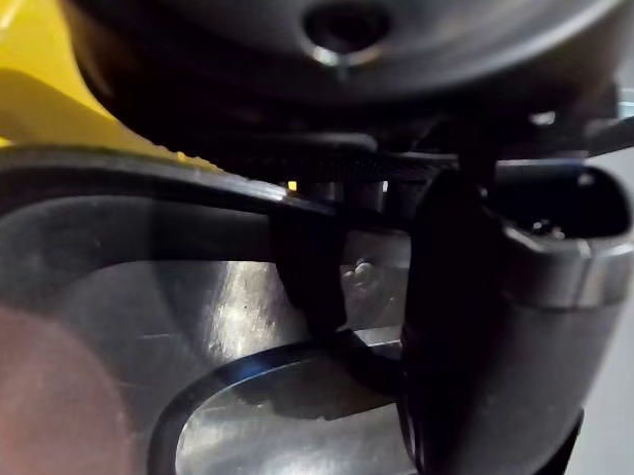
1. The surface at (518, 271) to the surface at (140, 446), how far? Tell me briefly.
About 0.121 metres.
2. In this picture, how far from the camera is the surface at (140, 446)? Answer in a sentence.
Its depth is about 0.099 metres.
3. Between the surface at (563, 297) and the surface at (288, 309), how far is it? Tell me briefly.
Straight line: 0.077 metres.
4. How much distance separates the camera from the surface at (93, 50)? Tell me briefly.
Maybe 0.044 metres.
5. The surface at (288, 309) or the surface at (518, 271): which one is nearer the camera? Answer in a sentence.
The surface at (518, 271) sits closer.
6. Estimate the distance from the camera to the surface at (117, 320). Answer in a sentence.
It's about 0.085 metres away.
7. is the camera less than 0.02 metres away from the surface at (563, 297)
no
